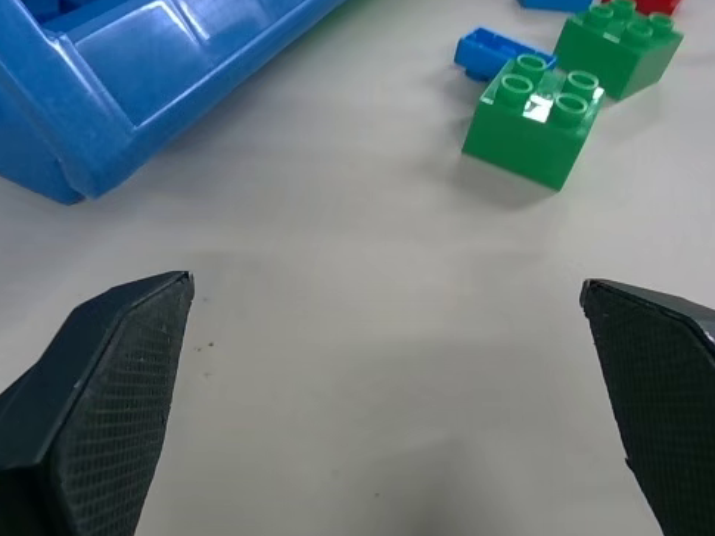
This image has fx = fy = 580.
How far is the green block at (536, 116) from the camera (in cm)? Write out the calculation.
Real size ≈ 3.2 cm
Opposite edges: (483, 95), (586, 136)
Apparent size = sqrt((586 - 483)^2 + (136 - 95)^2) = 111 px
Distance from the camera = focal length * real size / apparent size = 580 * 3.2 / 111 = 16.7 cm
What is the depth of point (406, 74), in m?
0.215
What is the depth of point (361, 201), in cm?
16.4
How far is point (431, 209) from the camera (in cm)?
16.6
